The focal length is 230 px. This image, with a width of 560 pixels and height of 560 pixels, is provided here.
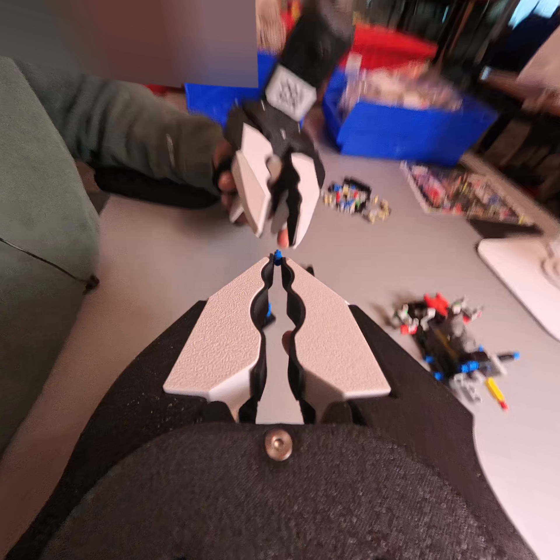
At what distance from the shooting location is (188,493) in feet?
0.141

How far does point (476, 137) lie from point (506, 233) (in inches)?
8.80

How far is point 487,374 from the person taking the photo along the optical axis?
202 millimetres

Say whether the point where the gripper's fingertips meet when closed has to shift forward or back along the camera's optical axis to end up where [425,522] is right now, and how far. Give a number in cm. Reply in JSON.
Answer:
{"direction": "back", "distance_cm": 11.3}

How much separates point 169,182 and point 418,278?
1.191ft

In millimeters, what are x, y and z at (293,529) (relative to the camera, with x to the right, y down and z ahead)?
(2, 42, 39)

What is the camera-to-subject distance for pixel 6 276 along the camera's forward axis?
17.2cm

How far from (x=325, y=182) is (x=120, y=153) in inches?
12.28

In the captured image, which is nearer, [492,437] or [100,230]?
[492,437]

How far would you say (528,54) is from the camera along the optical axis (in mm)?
2174

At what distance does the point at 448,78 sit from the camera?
3.156 metres

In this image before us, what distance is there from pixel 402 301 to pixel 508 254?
21.8 cm

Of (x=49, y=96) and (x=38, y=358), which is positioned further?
(x=49, y=96)

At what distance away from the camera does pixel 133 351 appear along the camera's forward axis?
0.207 m

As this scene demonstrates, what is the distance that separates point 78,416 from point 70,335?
7.2cm

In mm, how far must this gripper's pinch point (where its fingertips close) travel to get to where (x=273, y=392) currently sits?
120

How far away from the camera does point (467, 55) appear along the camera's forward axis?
3250 mm

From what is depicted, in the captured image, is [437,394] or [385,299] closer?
[437,394]

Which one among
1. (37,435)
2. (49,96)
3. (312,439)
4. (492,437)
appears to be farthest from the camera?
(49,96)

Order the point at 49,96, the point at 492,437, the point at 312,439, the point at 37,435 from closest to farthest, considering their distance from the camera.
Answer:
1. the point at 312,439
2. the point at 37,435
3. the point at 492,437
4. the point at 49,96

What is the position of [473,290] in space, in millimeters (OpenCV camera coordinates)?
(248, 14, 300)

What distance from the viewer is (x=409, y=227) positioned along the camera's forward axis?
36.7cm

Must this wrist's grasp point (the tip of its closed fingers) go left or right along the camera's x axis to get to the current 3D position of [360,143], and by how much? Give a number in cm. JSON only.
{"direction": "right", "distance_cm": 16.1}

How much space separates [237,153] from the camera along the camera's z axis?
16.6cm

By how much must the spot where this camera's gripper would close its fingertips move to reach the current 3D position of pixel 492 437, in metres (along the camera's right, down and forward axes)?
(0.180, 0.148, 0.046)

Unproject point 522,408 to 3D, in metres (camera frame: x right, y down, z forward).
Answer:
(0.224, 0.118, 0.216)

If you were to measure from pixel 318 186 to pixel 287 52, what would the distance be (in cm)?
10.6
